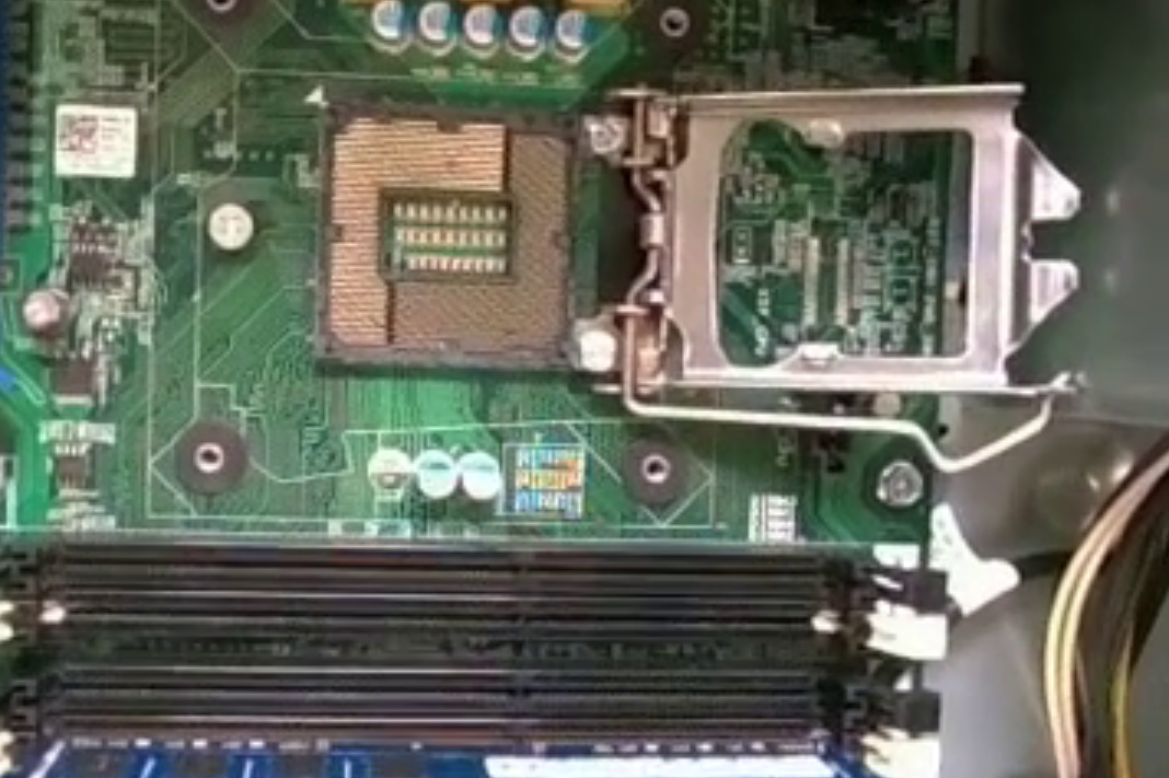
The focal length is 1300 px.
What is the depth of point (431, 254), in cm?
21.6
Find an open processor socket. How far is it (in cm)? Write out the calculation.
Pixel: (444, 237)
Edges: (443, 366), (452, 117)
Size in pixels = √((452 - 443)² + (366 - 117)²) = 249 px
Real size ≈ 4.1 cm
Depth = focal length × real size / size in pixels = 1300 × 4.1 / 249 = 21.4 cm
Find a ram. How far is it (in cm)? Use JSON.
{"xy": [438, 773], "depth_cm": 20.2}
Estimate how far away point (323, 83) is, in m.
0.21
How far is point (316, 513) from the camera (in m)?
0.22
